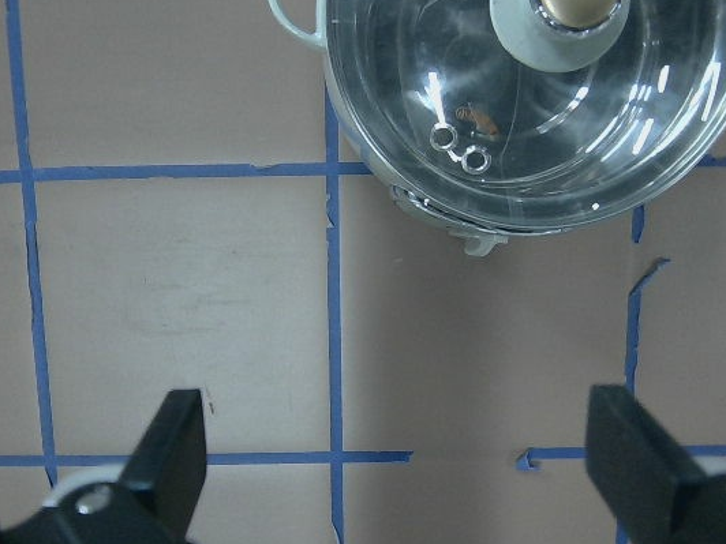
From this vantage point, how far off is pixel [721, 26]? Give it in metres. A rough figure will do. 0.36 metres
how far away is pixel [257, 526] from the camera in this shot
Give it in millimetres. 540 millimetres
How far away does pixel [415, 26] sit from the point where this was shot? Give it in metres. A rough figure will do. 0.40 metres
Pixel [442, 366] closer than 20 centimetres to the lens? No
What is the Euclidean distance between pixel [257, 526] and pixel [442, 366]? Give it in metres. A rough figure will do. 0.21 metres
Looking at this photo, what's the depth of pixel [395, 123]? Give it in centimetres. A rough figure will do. 37 centimetres
